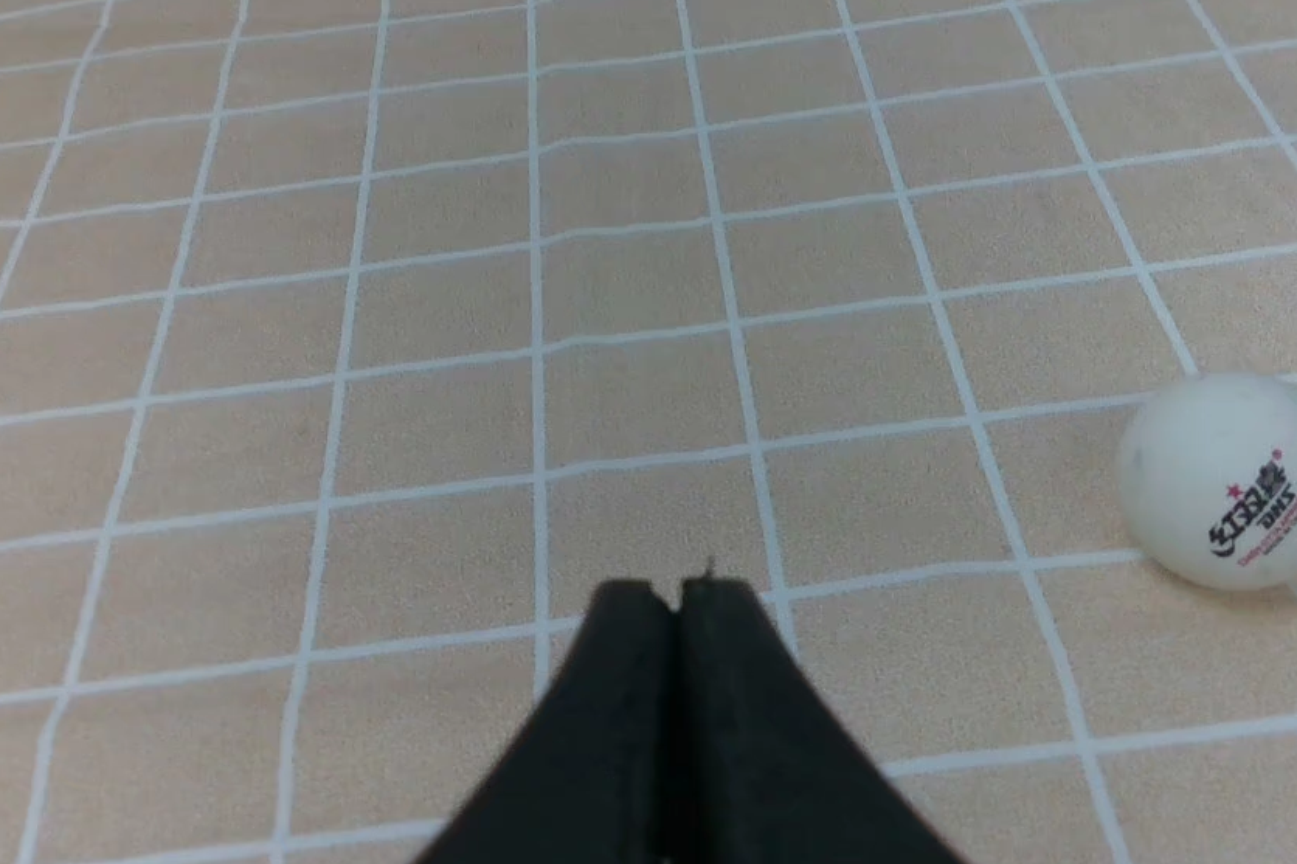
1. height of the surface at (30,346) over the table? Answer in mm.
0 mm
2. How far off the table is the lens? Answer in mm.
232 mm
